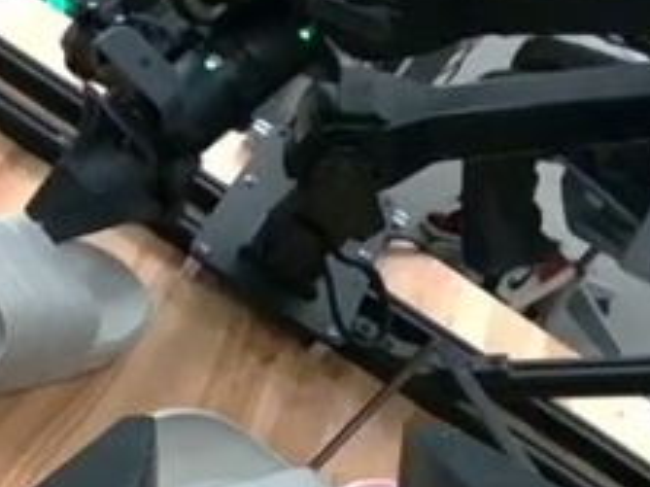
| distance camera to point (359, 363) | 677 mm |
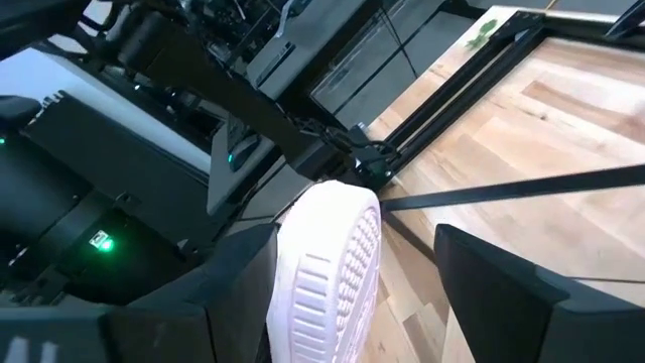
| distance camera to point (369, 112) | 2379 mm |
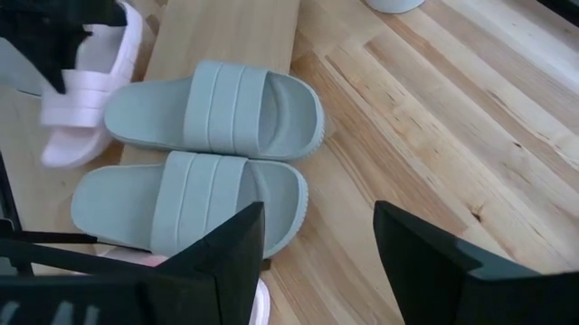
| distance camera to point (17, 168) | 453 mm |
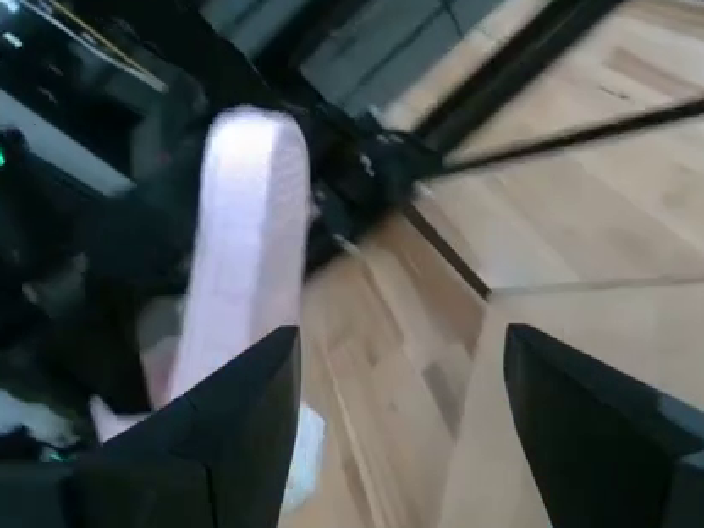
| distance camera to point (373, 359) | 521 mm |
